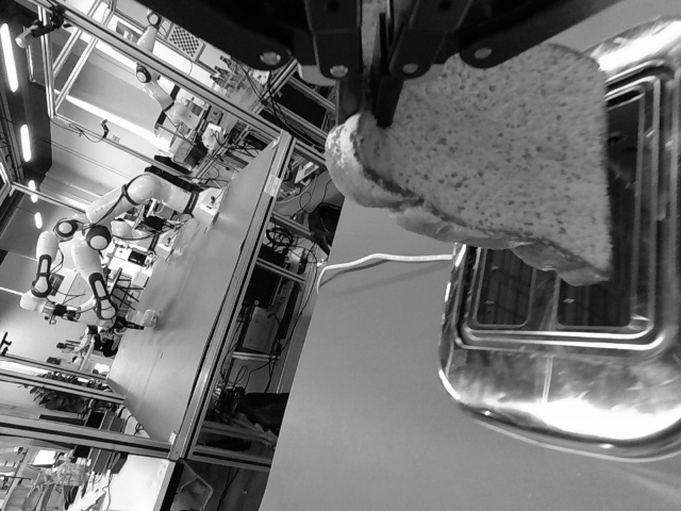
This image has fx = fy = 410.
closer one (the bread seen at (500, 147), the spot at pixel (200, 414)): The bread seen at (500, 147).
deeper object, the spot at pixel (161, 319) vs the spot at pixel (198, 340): The spot at pixel (161, 319).
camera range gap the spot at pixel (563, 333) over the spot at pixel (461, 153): 1.5 inches.
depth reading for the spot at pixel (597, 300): 8.0 inches.
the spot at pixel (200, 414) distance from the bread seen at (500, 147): 46.7 inches.
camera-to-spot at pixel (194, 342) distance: 51.0 inches.
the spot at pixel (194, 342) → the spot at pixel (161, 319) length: 24.1 inches.
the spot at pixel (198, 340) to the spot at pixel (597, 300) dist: 48.4 inches.
